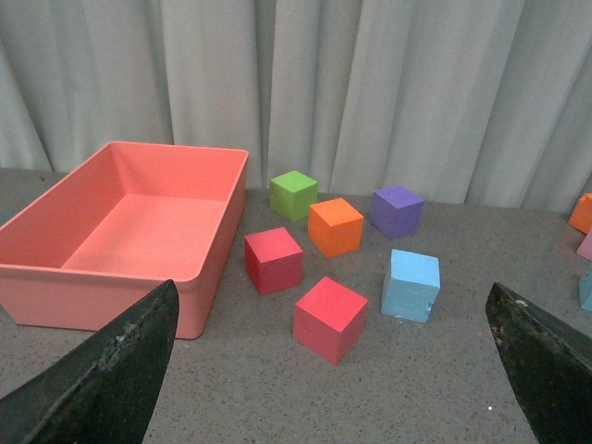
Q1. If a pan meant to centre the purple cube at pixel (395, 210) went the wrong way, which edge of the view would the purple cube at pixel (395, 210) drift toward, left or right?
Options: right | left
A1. right

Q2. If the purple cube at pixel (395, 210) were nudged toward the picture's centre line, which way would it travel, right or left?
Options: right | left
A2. left

